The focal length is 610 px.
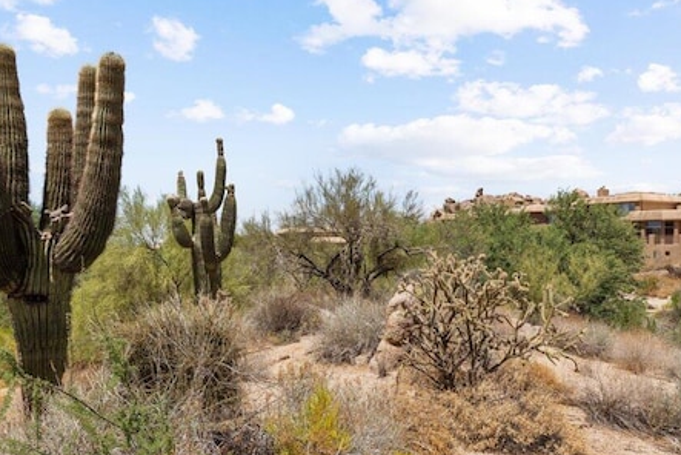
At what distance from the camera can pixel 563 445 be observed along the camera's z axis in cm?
682

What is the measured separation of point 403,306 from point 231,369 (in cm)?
427

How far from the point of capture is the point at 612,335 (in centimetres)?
1310

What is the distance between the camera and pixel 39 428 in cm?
509

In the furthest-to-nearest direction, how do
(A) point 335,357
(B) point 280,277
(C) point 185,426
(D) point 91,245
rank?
(B) point 280,277 > (A) point 335,357 > (D) point 91,245 > (C) point 185,426

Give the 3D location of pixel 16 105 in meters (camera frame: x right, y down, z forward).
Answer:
(-4.01, -1.50, 7.75)

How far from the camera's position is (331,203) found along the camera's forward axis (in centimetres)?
1994

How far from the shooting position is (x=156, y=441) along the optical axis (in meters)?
4.48

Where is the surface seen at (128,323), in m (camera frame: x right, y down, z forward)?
(-2.21, 1.01, 6.37)

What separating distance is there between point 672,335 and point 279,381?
12367 millimetres

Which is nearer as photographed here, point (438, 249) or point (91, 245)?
point (91, 245)

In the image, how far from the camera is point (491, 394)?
24.6 ft

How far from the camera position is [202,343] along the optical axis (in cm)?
599

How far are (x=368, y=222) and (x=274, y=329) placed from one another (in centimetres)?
514

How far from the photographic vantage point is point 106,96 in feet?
23.8

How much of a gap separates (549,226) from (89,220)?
61.4 ft

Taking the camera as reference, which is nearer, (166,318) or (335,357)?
(166,318)

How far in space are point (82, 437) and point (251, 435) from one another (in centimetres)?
139

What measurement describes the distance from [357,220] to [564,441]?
42.6 feet

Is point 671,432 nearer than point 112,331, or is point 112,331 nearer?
point 112,331

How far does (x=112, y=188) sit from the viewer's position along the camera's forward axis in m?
7.33

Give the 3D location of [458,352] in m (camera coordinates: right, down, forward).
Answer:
(1.64, 1.74, 8.31)

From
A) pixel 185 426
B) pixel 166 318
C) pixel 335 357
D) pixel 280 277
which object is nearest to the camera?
pixel 185 426
